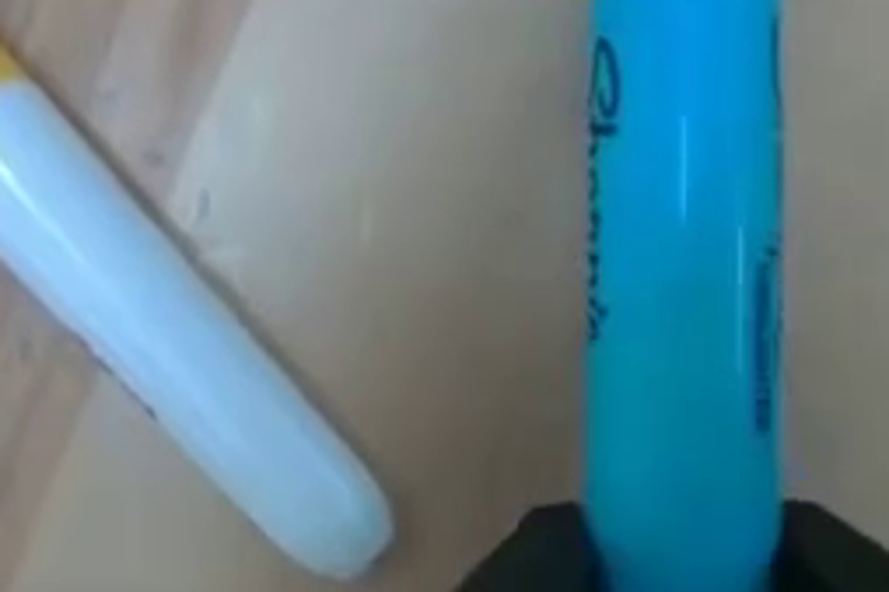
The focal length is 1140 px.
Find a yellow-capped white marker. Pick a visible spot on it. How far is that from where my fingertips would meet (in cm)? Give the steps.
Where the fingertips would meet: pixel (686, 562), depth ≈ 11.0 cm
Yellow-capped white marker: pixel (29, 250), depth ≈ 8.8 cm
Ahead = object depth - fingertip depth = 8.8 - 11.0 = -2.2 cm
Right of the fingertips ≈ -5.3 cm
Down from the fingertips ≈ -2.8 cm
Straight-line distance = √(ahead² + right² + down²) = √((-2.2)² + (-5.3)² + (-2.8)²) = 6.4 cm
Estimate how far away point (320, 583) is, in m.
0.100
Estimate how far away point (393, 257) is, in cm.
10.0
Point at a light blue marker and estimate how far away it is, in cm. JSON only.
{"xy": [677, 324], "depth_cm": 9.0}
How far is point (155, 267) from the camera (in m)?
0.090
